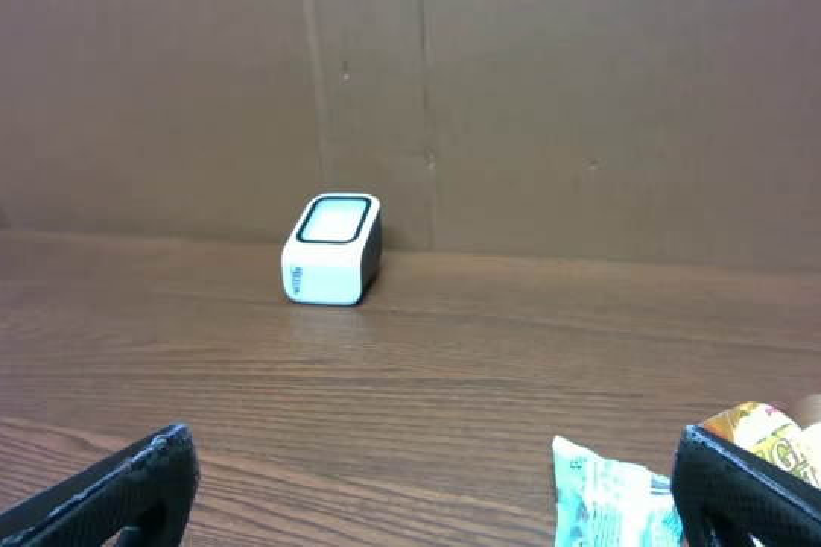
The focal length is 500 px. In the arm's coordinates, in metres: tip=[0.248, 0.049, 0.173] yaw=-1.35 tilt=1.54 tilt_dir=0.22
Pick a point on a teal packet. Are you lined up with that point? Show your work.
Teal packet: at (616, 509)
Where the gripper would land if lowered vertically: below the picture
Offset right in the picture ≈ 0.091 m
Offset up in the picture ≈ 0.108 m
Picture right, in the arm's axes = (cos(yaw), sin(yaw)) = (cos(-1.35), sin(-1.35)) = (0.219, -0.976)
Picture up, in the arm's axes = (-sin(yaw), cos(yaw)) = (0.976, 0.219)
Move = offset right * picture right + offset up * picture up = 0.091 * (0.219, -0.976) + 0.108 * (0.976, 0.219) = (0.125, -0.065) m
New position = tip + move = (0.248, 0.049) + (0.125, -0.065) = (0.373, -0.016) m
Length of the move = sqrt(0.125^2 + (-0.065)^2) = 0.141 m
Lined up (within 0.02 m)? 0.141 >= 0.02, so no
